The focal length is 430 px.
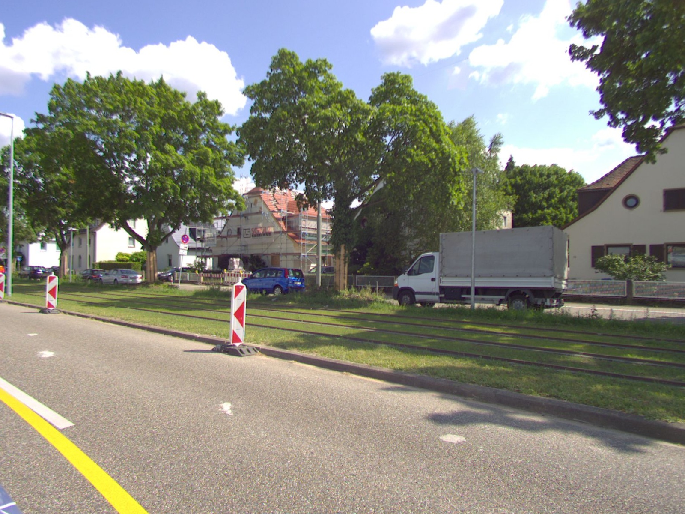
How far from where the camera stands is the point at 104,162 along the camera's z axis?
32057 millimetres

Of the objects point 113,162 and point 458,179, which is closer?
point 458,179

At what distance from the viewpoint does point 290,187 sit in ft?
70.7

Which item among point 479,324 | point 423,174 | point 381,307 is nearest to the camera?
point 479,324

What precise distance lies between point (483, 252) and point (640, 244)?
46.9ft

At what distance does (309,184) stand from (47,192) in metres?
32.3

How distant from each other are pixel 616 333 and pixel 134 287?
27.8 meters

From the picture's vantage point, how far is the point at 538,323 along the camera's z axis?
38.9 ft

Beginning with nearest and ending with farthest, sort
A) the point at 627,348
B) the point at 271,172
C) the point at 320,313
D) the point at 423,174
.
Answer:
the point at 627,348, the point at 320,313, the point at 423,174, the point at 271,172

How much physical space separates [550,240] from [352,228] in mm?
8031

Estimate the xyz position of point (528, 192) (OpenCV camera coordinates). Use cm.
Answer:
(1749, -591, 4174)

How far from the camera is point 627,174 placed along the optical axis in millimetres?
24307

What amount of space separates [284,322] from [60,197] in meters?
35.6

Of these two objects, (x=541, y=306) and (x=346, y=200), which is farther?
(x=346, y=200)

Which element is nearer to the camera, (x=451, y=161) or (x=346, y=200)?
(x=451, y=161)

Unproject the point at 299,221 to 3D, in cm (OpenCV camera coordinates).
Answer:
(-392, -315, 3865)

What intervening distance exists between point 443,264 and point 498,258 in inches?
76.7

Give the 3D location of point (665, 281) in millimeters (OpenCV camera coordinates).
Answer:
(13213, 982, 18615)

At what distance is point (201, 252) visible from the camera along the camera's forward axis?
156 feet

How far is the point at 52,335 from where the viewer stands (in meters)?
8.64

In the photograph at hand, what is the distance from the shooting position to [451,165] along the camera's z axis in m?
15.8

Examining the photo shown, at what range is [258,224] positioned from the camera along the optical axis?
4239 centimetres

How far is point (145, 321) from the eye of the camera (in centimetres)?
1095
